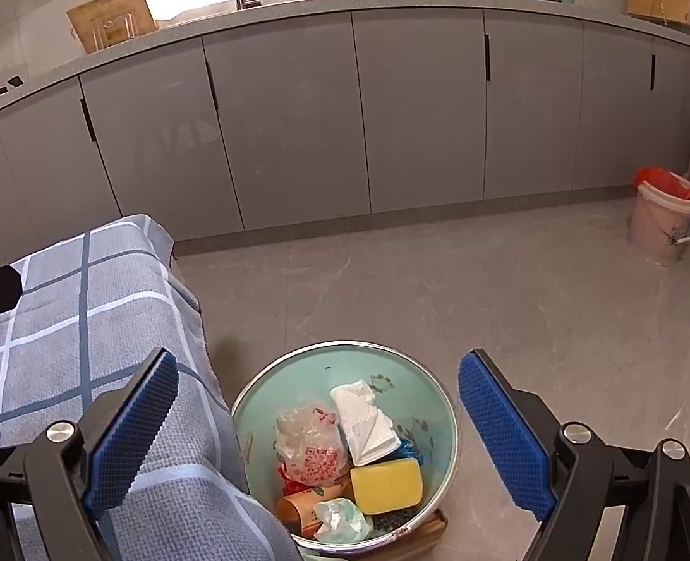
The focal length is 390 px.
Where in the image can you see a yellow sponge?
[387, 484]

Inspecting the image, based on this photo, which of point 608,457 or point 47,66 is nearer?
point 608,457

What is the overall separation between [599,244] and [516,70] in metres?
0.658

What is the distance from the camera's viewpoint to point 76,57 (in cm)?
124.8

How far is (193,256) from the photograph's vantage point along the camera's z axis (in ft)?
4.406

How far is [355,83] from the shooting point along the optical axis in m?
1.026

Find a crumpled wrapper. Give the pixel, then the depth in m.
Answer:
(340, 520), 0.324 m

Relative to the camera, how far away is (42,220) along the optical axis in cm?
114.5

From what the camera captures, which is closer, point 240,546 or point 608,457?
point 608,457

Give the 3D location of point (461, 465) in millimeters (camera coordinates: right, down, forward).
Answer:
(219, 346, 645)

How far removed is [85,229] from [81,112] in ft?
1.461

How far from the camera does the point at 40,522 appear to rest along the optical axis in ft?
0.139

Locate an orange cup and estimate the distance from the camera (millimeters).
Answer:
(298,508), 351 millimeters

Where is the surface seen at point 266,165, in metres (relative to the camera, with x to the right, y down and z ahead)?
(-0.242, -0.354, 1.154)

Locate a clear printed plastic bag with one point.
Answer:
(308,444)

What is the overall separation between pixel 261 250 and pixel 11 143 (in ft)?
3.424

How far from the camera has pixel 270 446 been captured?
16.57 inches

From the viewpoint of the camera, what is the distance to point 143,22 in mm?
1151

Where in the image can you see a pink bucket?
[663, 213]

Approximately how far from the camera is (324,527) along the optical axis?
326 mm

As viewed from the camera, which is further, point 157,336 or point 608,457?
point 157,336

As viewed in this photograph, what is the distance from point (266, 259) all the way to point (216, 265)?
18.0 cm

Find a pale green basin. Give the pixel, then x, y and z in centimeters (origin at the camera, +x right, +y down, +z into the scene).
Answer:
(444, 406), at (9.6, 12.1, 35.2)
